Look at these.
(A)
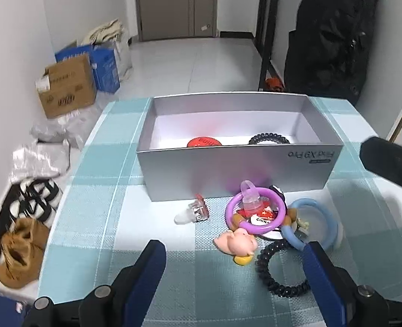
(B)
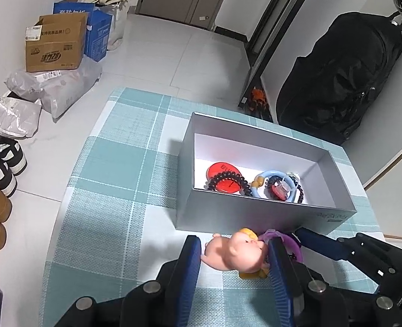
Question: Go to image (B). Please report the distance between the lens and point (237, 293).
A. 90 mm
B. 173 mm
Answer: B

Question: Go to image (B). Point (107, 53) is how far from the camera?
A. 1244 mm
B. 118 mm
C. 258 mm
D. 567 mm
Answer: A

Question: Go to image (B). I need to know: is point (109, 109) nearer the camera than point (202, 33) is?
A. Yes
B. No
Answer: A

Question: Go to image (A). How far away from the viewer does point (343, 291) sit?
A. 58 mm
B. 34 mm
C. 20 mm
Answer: A

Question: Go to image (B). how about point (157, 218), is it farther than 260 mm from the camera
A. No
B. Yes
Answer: A

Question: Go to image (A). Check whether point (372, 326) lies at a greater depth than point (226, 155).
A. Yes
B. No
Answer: B

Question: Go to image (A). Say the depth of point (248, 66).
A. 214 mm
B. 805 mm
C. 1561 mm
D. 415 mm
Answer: C

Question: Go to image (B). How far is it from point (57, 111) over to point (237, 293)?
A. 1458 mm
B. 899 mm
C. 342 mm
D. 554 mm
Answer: B

